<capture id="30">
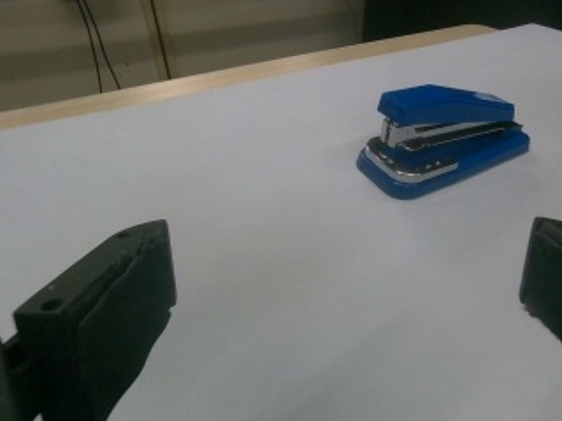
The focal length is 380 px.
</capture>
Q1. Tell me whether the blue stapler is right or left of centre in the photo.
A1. right

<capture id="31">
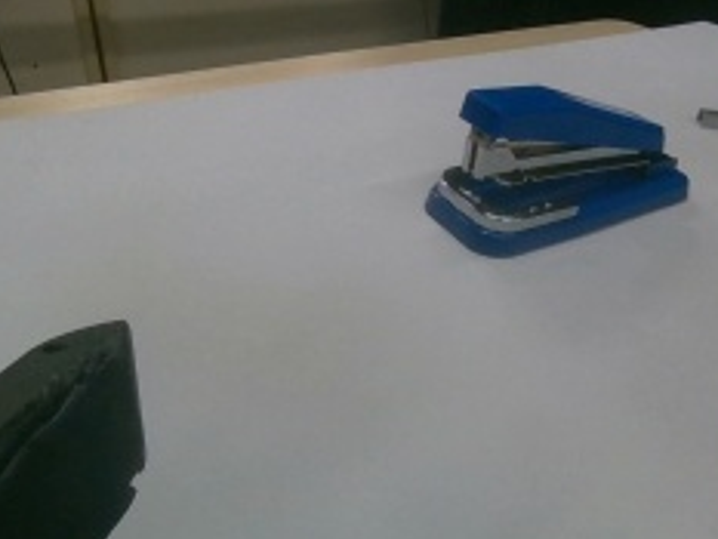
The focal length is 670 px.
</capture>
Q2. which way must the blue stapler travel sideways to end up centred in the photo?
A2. left

